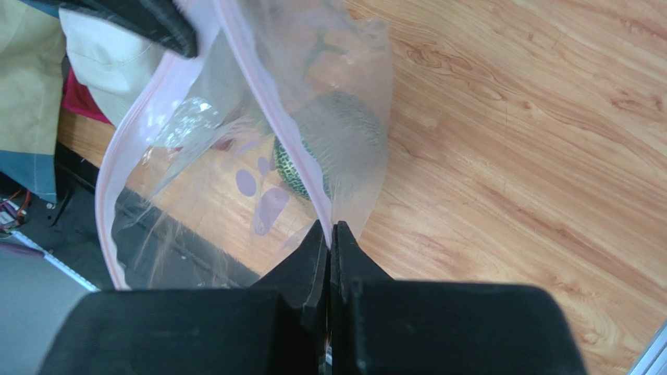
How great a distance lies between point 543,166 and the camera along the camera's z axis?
40.9 cm

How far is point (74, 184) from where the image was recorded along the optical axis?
0.512 meters

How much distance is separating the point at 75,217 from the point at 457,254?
56.1 centimetres

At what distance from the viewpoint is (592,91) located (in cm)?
39.9

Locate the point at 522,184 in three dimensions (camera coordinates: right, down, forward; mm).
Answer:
(240, -2, 413)

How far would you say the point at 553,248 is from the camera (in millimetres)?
409

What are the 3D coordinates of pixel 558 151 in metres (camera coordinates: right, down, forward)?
(0.279, -0.043, 0.406)

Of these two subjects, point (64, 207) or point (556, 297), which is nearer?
point (556, 297)

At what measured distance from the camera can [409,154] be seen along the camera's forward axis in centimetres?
43.4

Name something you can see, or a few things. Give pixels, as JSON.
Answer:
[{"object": "green melon", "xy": [344, 133]}]

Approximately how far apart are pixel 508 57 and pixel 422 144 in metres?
0.149

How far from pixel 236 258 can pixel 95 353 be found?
0.463 metres

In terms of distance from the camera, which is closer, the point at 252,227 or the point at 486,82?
the point at 486,82

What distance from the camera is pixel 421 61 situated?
0.429 m

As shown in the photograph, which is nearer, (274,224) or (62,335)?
(62,335)

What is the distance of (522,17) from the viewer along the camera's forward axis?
40.9cm

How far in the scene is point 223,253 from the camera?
47.5 cm

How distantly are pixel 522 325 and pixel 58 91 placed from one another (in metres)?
0.602
